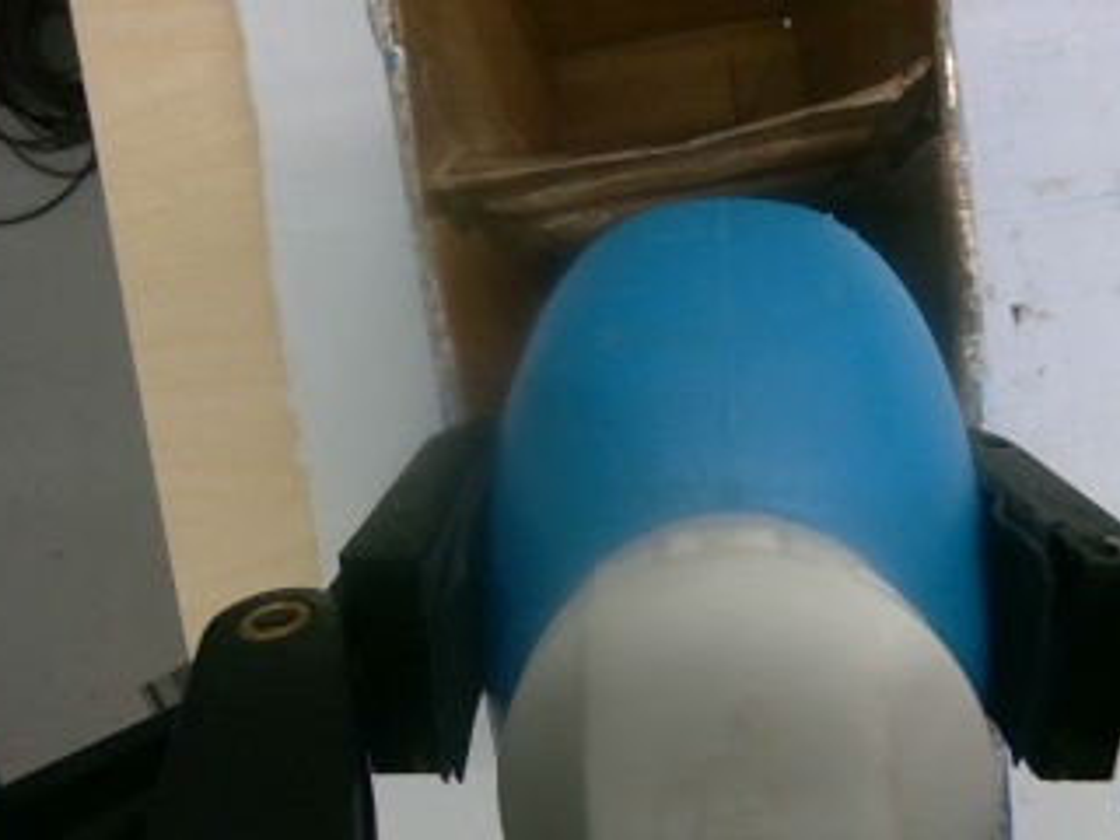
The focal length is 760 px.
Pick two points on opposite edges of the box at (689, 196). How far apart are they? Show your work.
Real size ≈ 10.5 cm
Opposite edges: (416, 208), (961, 185)
Apparent size = √((961 - 416)² + (208 - 185)²) = 545 px
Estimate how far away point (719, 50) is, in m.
0.298
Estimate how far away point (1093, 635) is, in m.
0.075
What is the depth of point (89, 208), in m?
1.052
